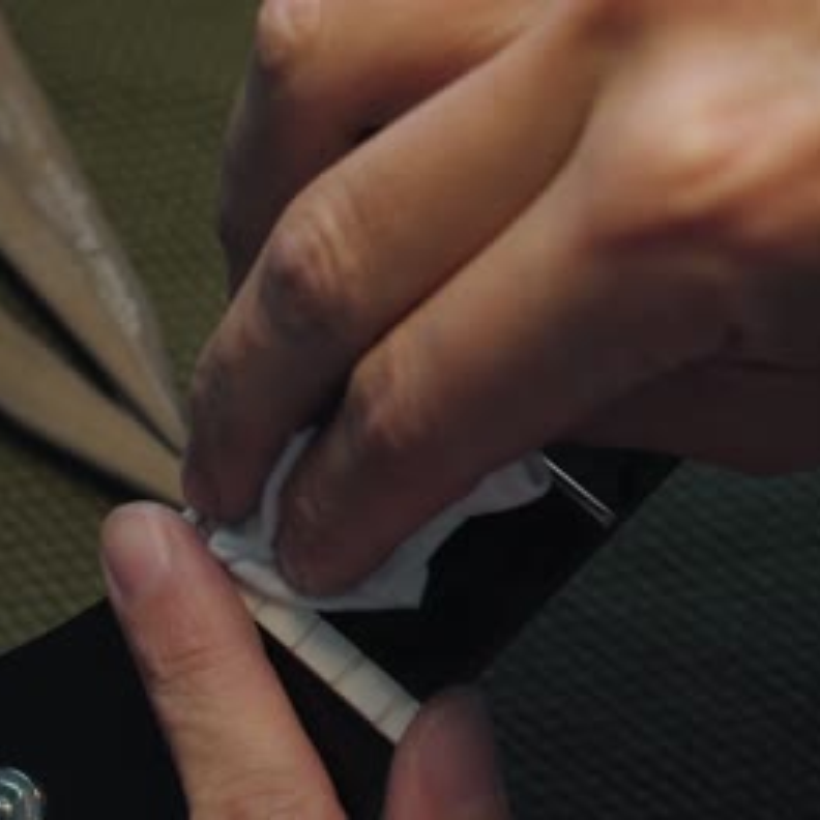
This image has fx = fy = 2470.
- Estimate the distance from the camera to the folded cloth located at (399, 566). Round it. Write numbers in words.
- fifteen inches
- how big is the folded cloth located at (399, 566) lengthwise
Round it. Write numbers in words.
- two inches
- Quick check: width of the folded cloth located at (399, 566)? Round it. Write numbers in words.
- one inch
